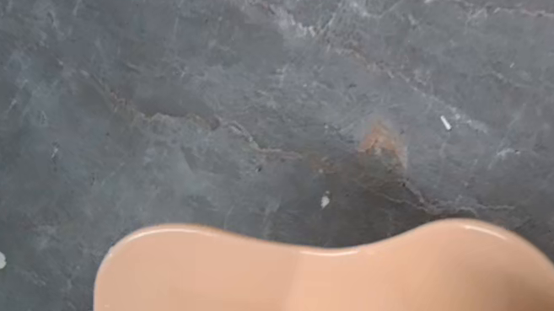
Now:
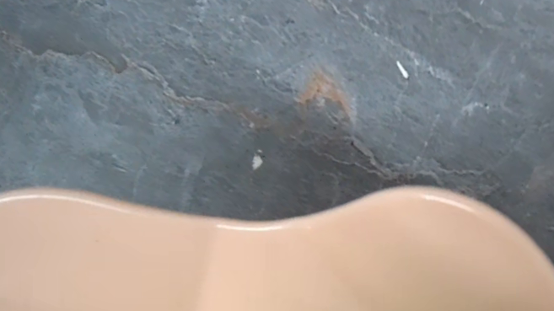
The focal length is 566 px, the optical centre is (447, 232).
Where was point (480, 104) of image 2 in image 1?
[511, 149]
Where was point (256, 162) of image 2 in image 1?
[324, 201]
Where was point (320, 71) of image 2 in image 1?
[378, 125]
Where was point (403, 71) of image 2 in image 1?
[446, 123]
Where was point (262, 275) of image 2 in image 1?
[335, 292]
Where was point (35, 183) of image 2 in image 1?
[145, 221]
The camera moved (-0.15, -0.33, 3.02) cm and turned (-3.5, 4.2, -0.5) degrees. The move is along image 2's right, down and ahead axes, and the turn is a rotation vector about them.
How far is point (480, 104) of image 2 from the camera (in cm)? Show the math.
Same point in image 1: (511, 149)
Lens distortion: small, but non-square pixels can throw off triangulation
Depth ≈ 17.1 cm
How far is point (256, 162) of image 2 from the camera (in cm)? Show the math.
Same point in image 1: (324, 201)
Lens distortion: small
With the camera's turn undone = (324, 201) rotated by (3.5, -4.2, 0.5) degrees = (279, 164)
Parallax in x = 279 − 256 = 23 px
Pixels from centre = 279 − 447 = -168 px
Depth = (focal length × move right − pixels from centre × move ahead) ÷ parallax = (566 × (-0.15) − (-168) × 3.02) ÷ 23 = (-84.9 − (-507.36)) ÷ 23 = 422.46 ÷ 23 = 18.4 cm
